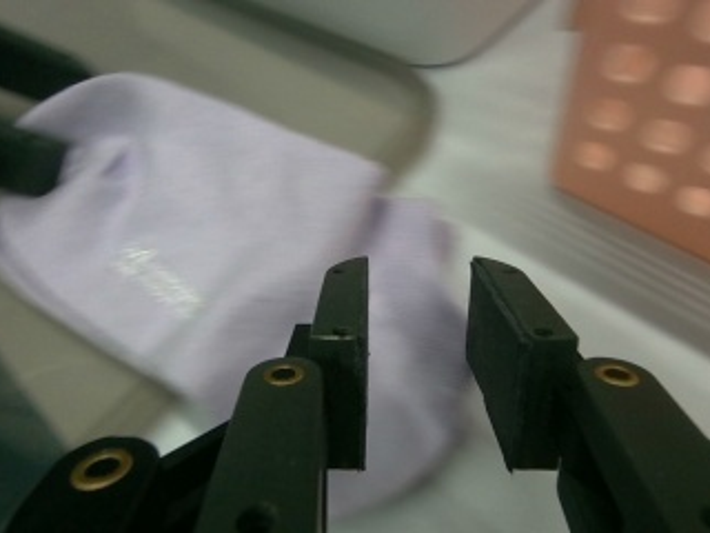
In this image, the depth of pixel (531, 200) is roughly 15.8 centimeters.
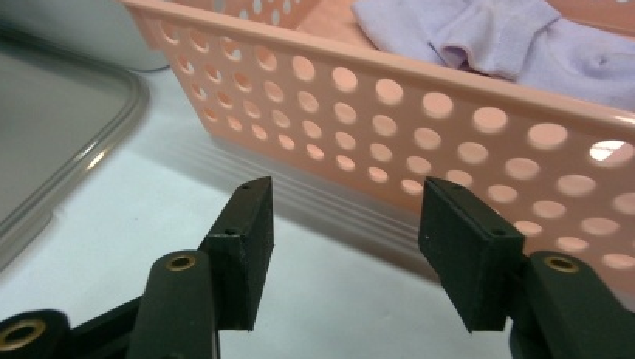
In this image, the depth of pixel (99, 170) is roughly 18.2 centimeters.
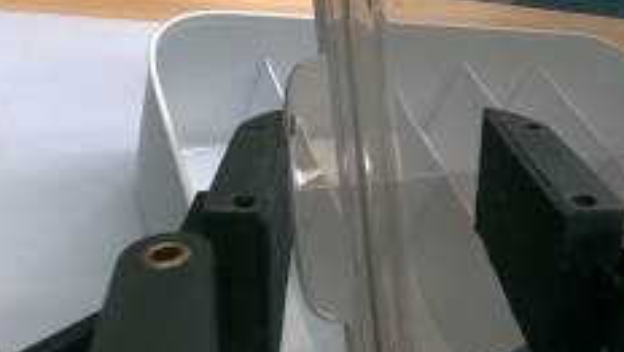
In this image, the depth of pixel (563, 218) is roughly 7.3 centimeters.
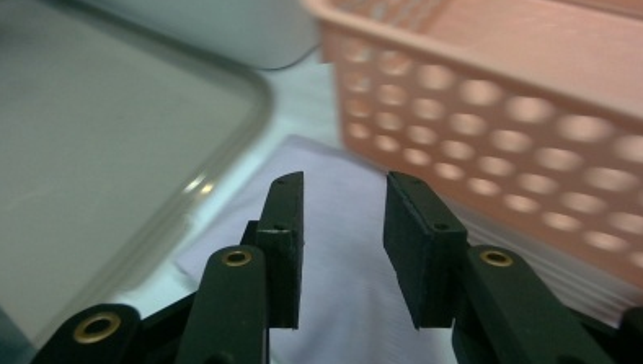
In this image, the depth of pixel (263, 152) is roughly 19.3 centimeters.
